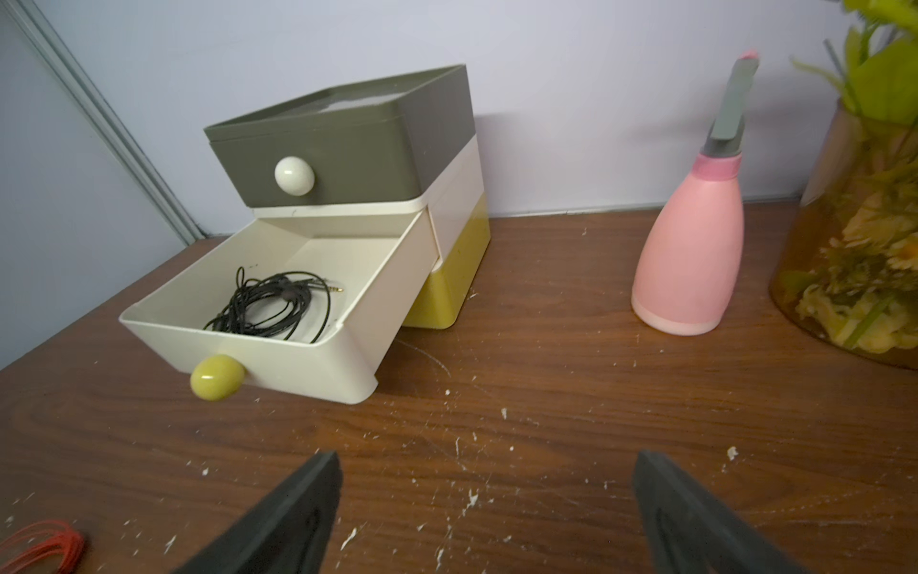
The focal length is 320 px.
Suppose the white knob at [294, 176] gets flicked horizontally so it leaves the picture as soon as possible. Does it go left or right? -> left
Dragging a cursor across the photo from the right edge to the left edge, which would it pass first, the white knob at [294, 176] or the potted plant? -> the potted plant
Reading the photo row by row from the bottom, which of the yellow knob at [218, 375] or the potted plant would you reach first? -> the yellow knob
Would a robot that believes the potted plant is further left than the yellow knob at [218, 375] in this view be mistaken? -> yes
Does a band rising from the image's bottom edge touch the potted plant before it touches the white knob at [294, 176]? -> yes
